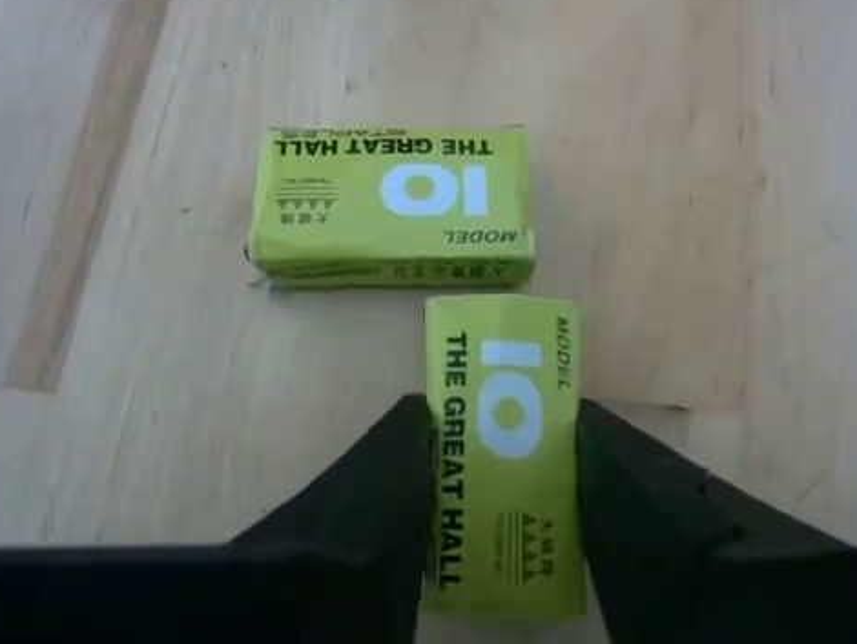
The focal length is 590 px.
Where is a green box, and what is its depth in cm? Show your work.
Position in the image: (391, 205)
Edges: (253, 209), (527, 206)
Apparent size = √((527 - 253)² + (209 - 206)²) = 274 px
Actual size ≈ 4.6 cm
Depth = focal length · actual size / apparent size = 590 · 4.6 / 274 = 9.9 cm
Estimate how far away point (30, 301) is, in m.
0.110
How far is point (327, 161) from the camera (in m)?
0.101
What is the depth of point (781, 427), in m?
0.105
